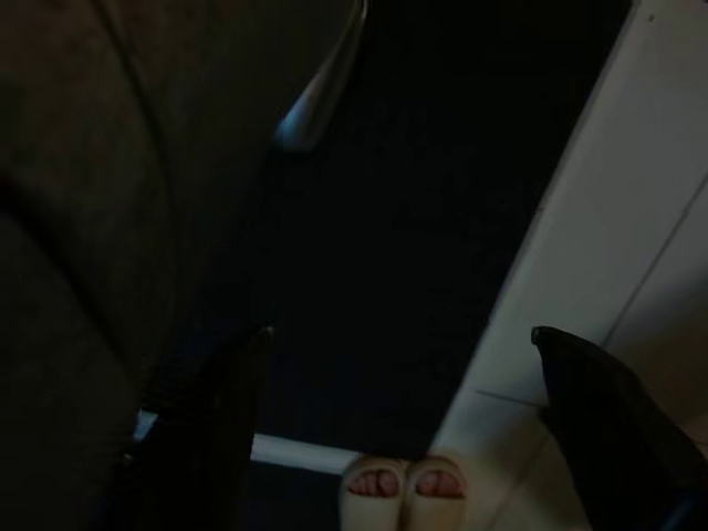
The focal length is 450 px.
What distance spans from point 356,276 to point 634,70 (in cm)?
39.3

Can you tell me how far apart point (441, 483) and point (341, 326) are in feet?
0.98

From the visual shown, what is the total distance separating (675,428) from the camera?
0.07m

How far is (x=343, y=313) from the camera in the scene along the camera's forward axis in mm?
587

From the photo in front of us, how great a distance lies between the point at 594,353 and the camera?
0.296 ft

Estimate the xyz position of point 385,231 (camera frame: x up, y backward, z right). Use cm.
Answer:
(3.5, -54.7, 3.9)

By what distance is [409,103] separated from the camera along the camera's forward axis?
48.9 centimetres

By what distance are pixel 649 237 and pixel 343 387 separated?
1.469 ft

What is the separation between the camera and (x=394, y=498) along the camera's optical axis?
0.67m

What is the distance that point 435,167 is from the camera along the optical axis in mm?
520

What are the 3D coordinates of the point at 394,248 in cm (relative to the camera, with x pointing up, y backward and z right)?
(1.5, -55.6, 5.0)

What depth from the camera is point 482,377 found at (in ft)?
2.06

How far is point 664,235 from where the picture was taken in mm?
568

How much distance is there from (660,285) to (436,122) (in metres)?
0.38

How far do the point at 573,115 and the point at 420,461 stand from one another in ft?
1.71

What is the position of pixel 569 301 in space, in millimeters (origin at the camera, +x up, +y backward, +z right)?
(-55, -596, 287)

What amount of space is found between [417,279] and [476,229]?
3.76 inches

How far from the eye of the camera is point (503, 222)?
55.0cm
